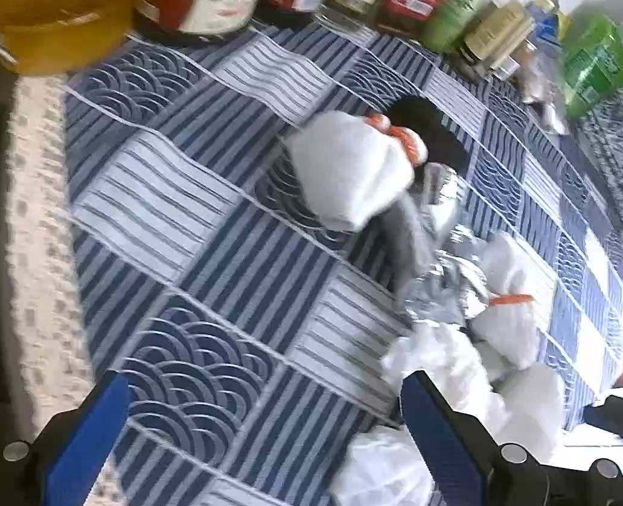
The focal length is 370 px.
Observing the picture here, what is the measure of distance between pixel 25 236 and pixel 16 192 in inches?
1.20

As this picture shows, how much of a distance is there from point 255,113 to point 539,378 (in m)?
0.279

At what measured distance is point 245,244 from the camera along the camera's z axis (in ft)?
0.707

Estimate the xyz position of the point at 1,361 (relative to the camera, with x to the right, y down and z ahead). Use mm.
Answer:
(-158, 54, 137)

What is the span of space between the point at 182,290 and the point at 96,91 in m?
0.154

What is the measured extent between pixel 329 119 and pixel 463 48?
28.6cm

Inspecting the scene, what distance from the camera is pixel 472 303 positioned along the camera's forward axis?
21.1 centimetres

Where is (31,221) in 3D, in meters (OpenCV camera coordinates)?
(-0.155, -0.020, 0.165)

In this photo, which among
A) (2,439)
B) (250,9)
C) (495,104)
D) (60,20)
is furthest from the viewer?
(495,104)

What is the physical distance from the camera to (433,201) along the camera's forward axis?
22.2cm

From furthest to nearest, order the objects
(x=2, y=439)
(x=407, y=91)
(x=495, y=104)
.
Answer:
(x=495, y=104) > (x=407, y=91) > (x=2, y=439)

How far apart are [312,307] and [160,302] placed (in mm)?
88

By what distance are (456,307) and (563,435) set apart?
244 millimetres

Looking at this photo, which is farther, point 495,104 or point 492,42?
point 495,104

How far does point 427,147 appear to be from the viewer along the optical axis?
250 mm

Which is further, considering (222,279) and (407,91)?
(407,91)

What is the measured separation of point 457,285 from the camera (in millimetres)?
209

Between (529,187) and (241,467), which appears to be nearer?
(241,467)

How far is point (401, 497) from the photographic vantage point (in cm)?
18.2

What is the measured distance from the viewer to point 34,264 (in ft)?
0.525

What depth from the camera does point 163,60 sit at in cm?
23.6

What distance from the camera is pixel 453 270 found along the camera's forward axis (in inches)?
8.15

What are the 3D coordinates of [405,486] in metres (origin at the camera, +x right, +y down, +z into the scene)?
(0.060, 0.135, 0.184)
